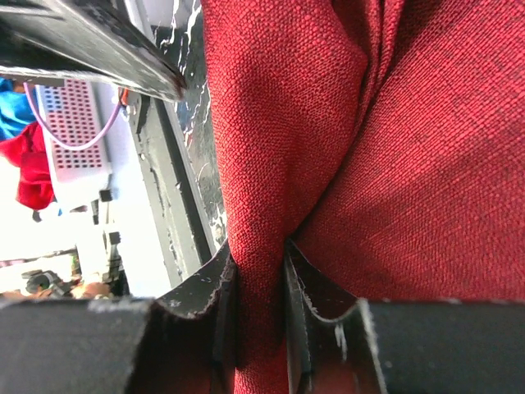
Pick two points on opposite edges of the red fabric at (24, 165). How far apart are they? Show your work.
Physical size ≈ 14.7 cm
Edges: (19, 134), (33, 208)
Size in pixels = sqrt((33 - 19)^2 + (208 - 134)^2) = 75 px
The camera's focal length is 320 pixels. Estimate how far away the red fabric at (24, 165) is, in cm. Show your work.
Depth = focal length * physical size / size in pixels = 320 * 14.7 / 75 = 62.7 cm
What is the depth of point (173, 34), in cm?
25.3
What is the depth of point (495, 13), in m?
0.07
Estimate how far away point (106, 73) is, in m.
0.10
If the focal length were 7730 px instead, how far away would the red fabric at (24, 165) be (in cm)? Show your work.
Depth = focal length * physical size / size in pixels = 7730 * 14.7 / 75 = 1515.1 cm
